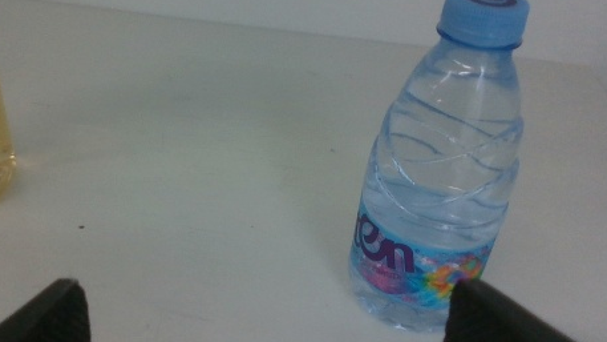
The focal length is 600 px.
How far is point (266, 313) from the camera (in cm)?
30.9
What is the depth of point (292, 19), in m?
0.62
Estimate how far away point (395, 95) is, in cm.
52.0
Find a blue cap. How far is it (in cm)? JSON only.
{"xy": [485, 11], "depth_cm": 21.0}
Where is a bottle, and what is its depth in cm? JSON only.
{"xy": [444, 164], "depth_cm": 24.1}
